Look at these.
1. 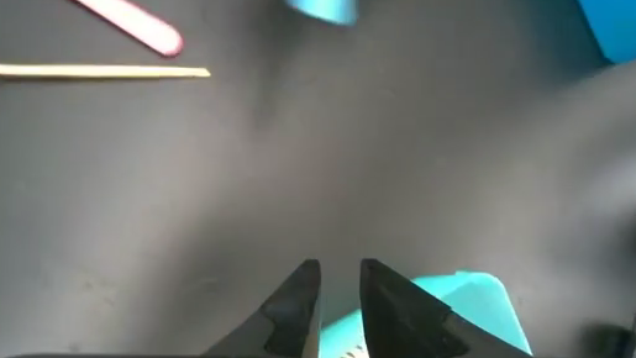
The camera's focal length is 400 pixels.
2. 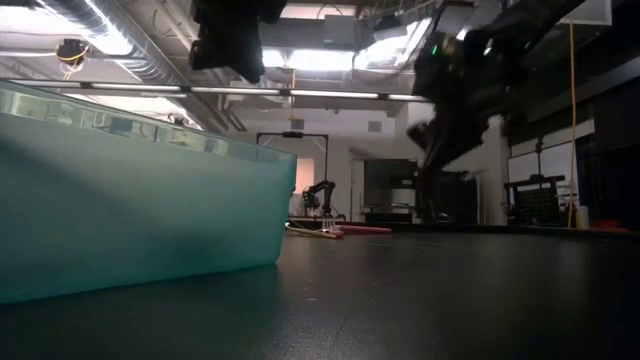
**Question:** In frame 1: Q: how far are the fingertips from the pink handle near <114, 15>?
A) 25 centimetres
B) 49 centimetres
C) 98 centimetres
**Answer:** A

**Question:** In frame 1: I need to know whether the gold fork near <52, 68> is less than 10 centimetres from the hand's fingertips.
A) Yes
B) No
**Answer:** B

